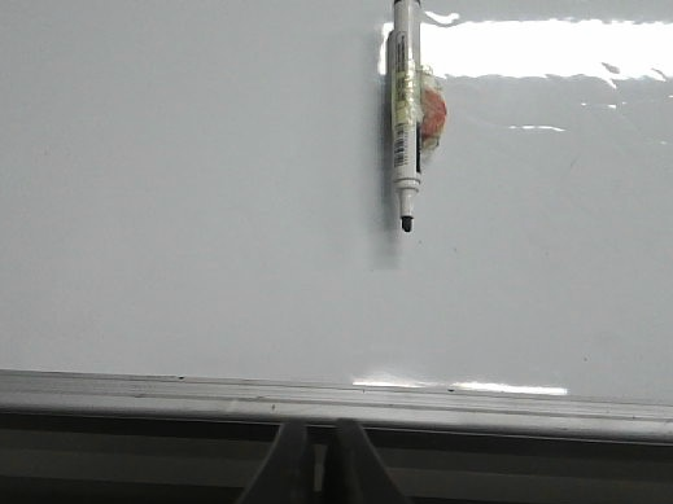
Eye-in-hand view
Input: If the gripper drifted off the ledge at column 167, row 390 and ended up over the black-tipped marker at column 406, row 123, which way did it drift, left or right?
Output: Right
Input: Is a small rightward camera yaw a good way to centre the ledge at column 167, row 390?
Output: No
Input: Suppose the photo is turned upside down. Does the ledge at column 167, row 390 end up nearer the top than the black-tipped marker at column 406, row 123?
Output: Yes
Input: If the picture were flipped upside down, would the ledge at column 167, row 390 be below the black-tipped marker at column 406, row 123?
Output: No
